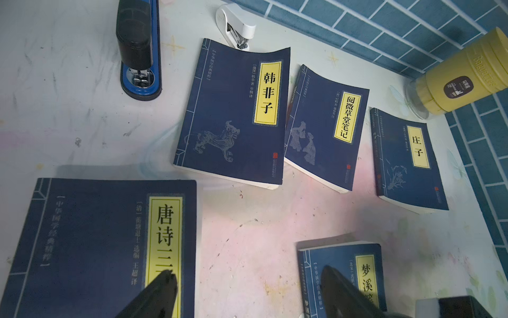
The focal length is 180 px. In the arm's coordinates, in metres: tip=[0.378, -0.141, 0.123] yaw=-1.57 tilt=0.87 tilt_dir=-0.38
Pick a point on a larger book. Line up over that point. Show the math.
Larger book: at (230, 146)
Going straight down, the gripper lands at: (207, 252)
Offset right in the image ≈ 0.017 m
Offset up in the image ≈ 0.113 m
Image right, in the arm's axes = (cos(yaw), sin(yaw)) = (cos(-1.57), sin(-1.57)) = (0.001, -1.000)
Image up, in the arm's axes = (-sin(yaw), cos(yaw)) = (1.000, 0.001)
Move = offset right · image right + offset up · image up = 0.017 · (0.001, -1.000) + 0.113 · (1.000, 0.001) = (0.113, -0.017) m
Goal = tip + move = (0.378, -0.141) + (0.113, -0.017) = (0.491, -0.158) m
Length of the move = √(0.113² + (-0.017)²) = 0.114 m
Lined up before the move (within 0.02 m)? 0.114 ≥ 0.02, so no
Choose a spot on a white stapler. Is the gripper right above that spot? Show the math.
White stapler: at (235, 23)
Going straight down, the gripper lands at: (207, 252)
Offset right in the image ≈ 0.012 m
Offset up in the image ≈ 0.278 m
Image right, in the arm's axes = (cos(yaw), sin(yaw)) = (cos(-1.57), sin(-1.57)) = (0.001, -1.000)
Image up, in the arm's axes = (-sin(yaw), cos(yaw)) = (1.000, 0.001)
Move = offset right · image right + offset up · image up = 0.012 · (0.001, -1.000) + 0.278 · (1.000, 0.001) = (0.278, -0.012) m
Goal = tip + move = (0.378, -0.141) + (0.278, -0.012) = (0.656, -0.153) m
Length of the move = √(0.278² + (-0.012)²) = 0.278 m
Lined up (within 0.02 m)? 0.278 ≥ 0.02, so no
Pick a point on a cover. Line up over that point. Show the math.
Cover: at (325, 120)
Going straight down, the gripper lands at: (207, 252)
Offset right in the image ≈ 0.179 m
Offset up in the image ≈ 0.184 m
Image right, in the arm's axes = (cos(yaw), sin(yaw)) = (cos(-1.57), sin(-1.57)) = (0.001, -1.000)
Image up, in the arm's axes = (-sin(yaw), cos(yaw)) = (1.000, 0.001)
Move = offset right · image right + offset up · image up = 0.179 · (0.001, -1.000) + 0.184 · (1.000, 0.001) = (0.184, -0.179) m
Goal = tip + move = (0.378, -0.141) + (0.184, -0.179) = (0.562, -0.320) m
Length of the move = √(0.184² + (-0.179)²) = 0.257 m
Lined up before the move (within 0.02 m)? 0.257 ≥ 0.02, so no
